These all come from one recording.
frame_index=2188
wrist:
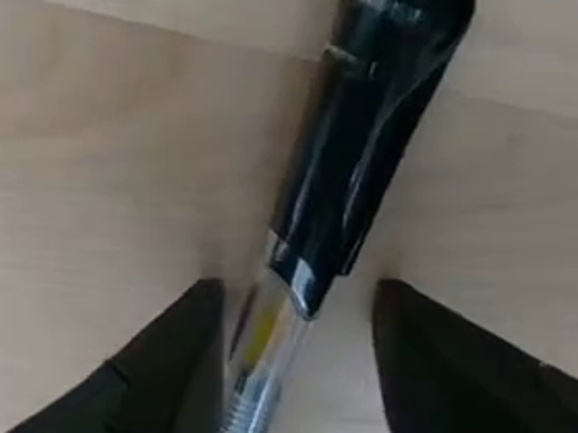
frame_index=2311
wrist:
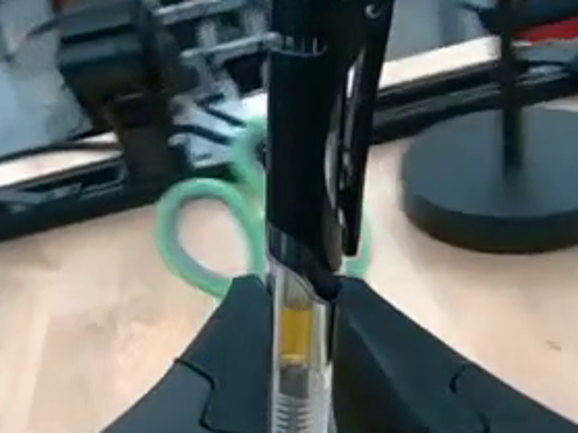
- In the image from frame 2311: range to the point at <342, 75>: 80 mm.
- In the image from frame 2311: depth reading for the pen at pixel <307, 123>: 82 mm.
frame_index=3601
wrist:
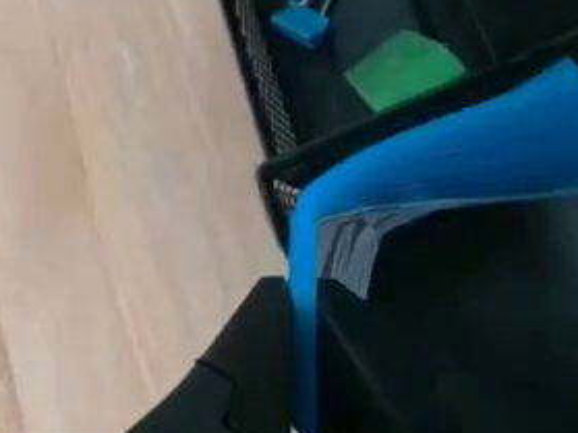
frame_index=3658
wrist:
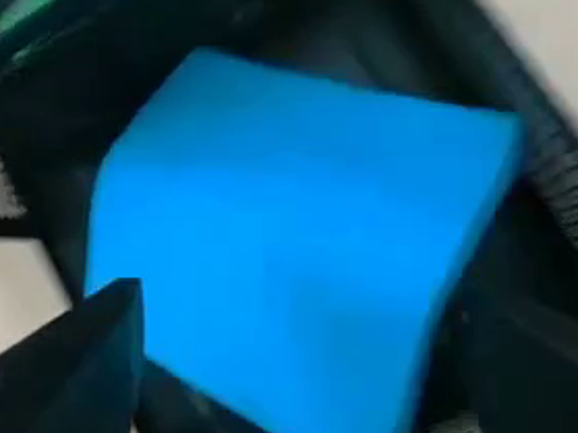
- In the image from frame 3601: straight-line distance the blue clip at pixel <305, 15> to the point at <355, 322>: 123 mm.
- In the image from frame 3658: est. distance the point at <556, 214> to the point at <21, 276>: 127 mm.
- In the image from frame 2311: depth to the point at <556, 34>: 2127 mm.
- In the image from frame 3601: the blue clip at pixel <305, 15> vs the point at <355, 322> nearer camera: The point at <355, 322>.
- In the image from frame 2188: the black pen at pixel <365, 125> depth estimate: 74 mm.
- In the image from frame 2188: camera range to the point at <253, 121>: 75 mm.
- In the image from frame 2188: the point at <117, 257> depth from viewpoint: 81 mm.
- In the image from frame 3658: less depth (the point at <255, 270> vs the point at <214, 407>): The point at <255, 270>.
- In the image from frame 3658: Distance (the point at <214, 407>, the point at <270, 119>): 68 mm.
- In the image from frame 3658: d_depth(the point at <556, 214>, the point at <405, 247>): 25 mm.
